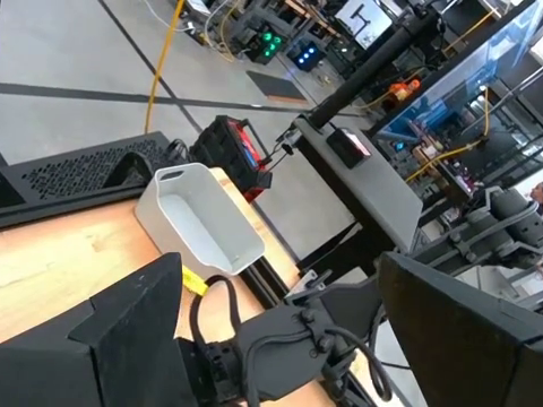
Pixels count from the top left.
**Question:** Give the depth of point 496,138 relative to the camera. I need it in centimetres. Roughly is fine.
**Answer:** 336 cm

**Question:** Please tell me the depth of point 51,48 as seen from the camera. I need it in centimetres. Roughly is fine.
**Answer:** 209 cm

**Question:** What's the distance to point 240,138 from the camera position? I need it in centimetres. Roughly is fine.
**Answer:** 207 cm

